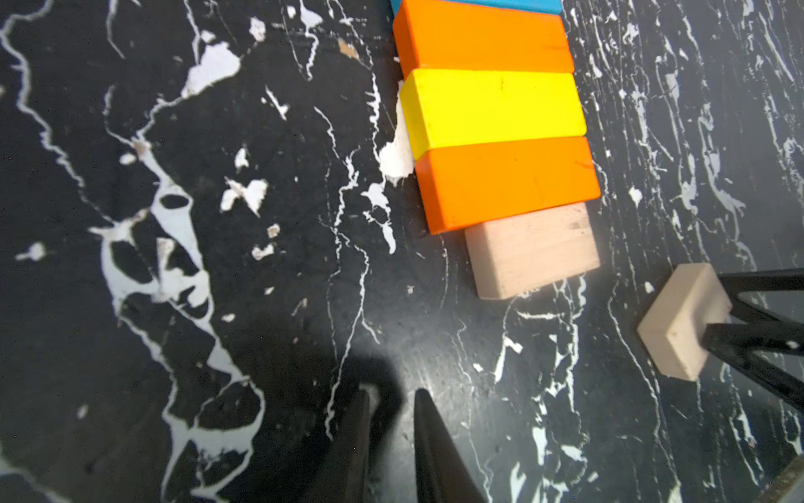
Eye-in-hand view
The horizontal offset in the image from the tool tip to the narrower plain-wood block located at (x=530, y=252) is 2.2 inches to the right.
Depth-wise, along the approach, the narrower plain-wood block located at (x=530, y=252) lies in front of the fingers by 1.5 inches.
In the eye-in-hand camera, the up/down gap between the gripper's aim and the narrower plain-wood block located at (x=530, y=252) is 1.3 inches up.
